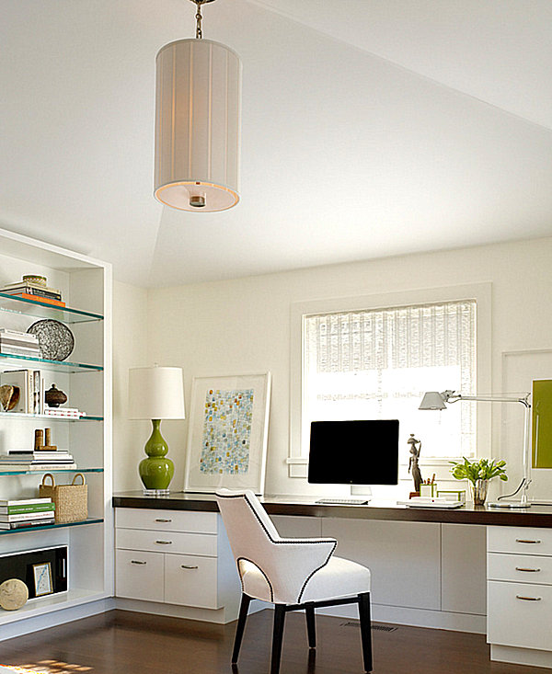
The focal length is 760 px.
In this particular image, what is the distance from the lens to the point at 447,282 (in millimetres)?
4984

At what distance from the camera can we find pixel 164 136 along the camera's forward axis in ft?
8.32

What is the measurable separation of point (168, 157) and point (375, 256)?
287 centimetres

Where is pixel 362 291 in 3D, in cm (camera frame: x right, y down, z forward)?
(60, -31, 529)

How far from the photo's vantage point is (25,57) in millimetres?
3539

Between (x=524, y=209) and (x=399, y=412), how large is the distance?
155 centimetres

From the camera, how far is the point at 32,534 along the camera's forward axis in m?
4.92

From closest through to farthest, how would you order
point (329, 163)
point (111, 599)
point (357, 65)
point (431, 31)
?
1. point (431, 31)
2. point (357, 65)
3. point (329, 163)
4. point (111, 599)

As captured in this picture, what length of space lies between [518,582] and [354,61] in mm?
2702

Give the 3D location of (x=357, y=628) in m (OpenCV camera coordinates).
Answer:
(0.50, 1.79, 4.65)

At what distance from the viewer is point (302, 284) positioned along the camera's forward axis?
5.53 meters

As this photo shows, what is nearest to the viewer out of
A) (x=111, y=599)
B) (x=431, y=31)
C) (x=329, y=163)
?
(x=431, y=31)

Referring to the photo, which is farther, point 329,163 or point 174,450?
point 174,450

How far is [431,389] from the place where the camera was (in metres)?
4.98

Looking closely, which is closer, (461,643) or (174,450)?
(461,643)

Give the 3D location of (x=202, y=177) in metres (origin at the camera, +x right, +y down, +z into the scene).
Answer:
(-0.24, -0.52, 2.48)

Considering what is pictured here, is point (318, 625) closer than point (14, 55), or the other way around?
point (14, 55)

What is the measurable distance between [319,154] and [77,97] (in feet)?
4.35

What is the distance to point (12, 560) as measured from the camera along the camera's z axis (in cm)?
464

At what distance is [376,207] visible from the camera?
4.61 meters

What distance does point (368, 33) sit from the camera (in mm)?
3215

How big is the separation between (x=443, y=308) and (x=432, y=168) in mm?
1111

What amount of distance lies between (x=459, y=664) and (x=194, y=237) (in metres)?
3.13
